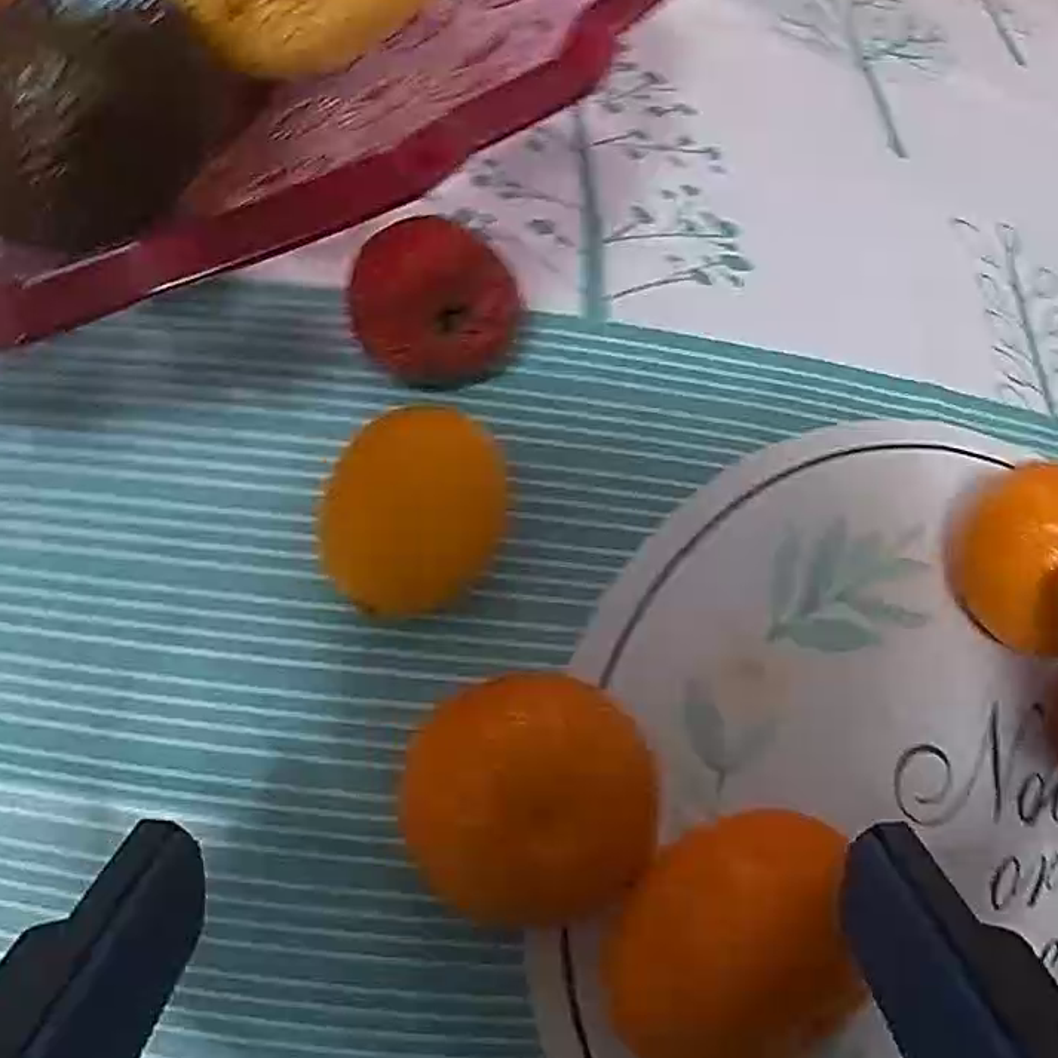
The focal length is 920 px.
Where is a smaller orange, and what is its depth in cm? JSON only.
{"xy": [529, 779], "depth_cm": 12.7}
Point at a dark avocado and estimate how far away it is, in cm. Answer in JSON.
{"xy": [91, 103], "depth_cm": 13.0}
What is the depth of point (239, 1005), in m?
0.138
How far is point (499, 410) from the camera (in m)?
0.185
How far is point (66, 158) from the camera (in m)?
0.131
